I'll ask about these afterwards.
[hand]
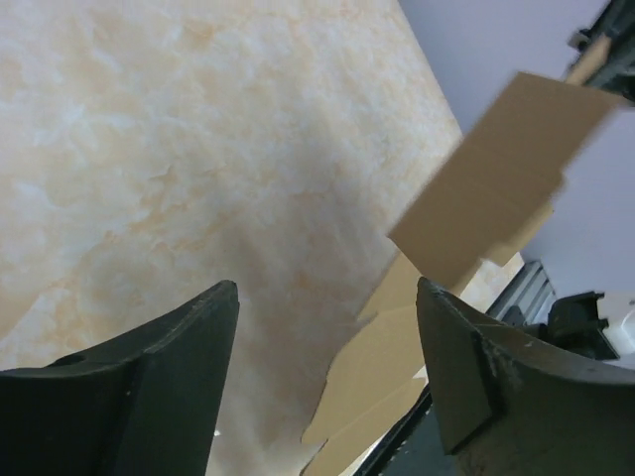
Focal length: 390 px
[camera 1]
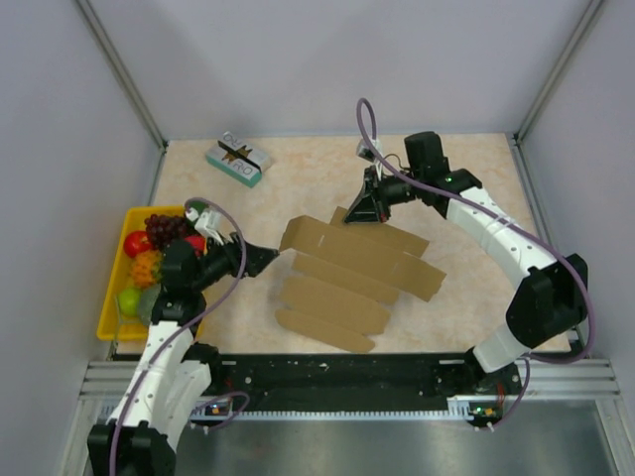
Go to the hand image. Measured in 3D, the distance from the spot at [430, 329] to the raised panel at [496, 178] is 62mm.
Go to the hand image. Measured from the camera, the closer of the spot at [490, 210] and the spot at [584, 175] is the spot at [490, 210].
